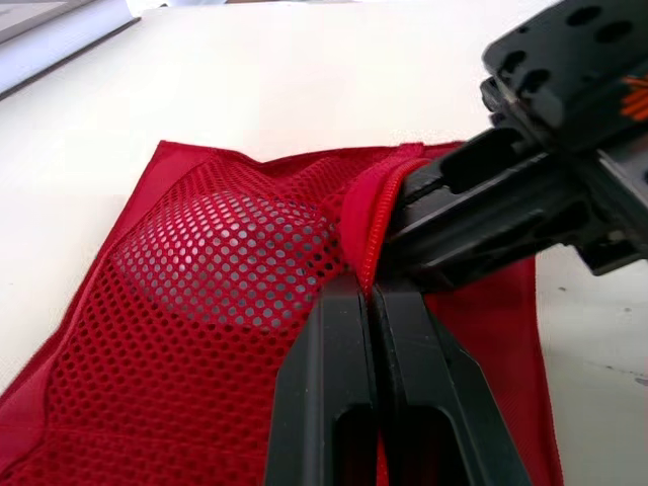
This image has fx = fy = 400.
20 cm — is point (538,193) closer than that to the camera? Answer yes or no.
Yes

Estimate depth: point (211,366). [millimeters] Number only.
112

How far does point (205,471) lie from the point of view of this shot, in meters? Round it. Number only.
0.10

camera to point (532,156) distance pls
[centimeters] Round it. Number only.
9

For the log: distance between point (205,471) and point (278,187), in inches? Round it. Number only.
4

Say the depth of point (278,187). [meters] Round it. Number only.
0.16

